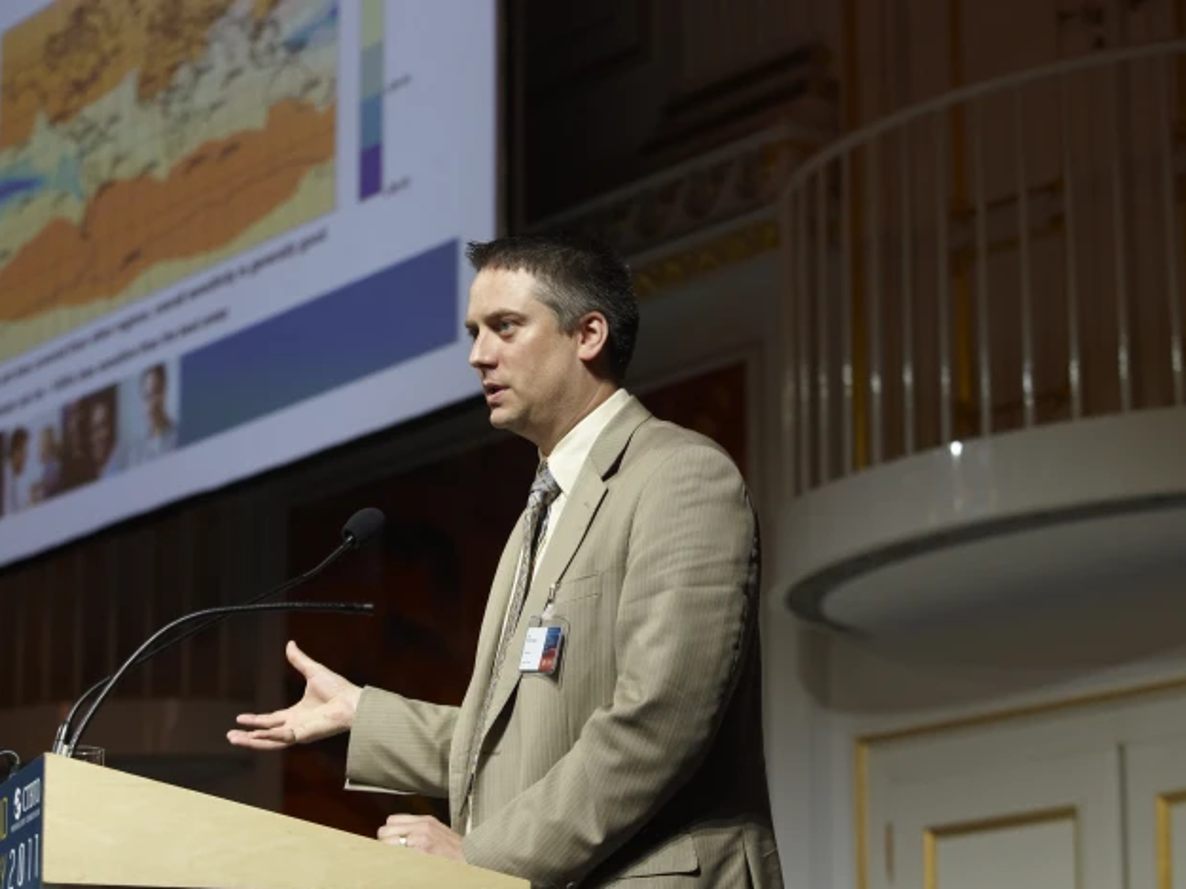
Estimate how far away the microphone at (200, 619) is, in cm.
507.6
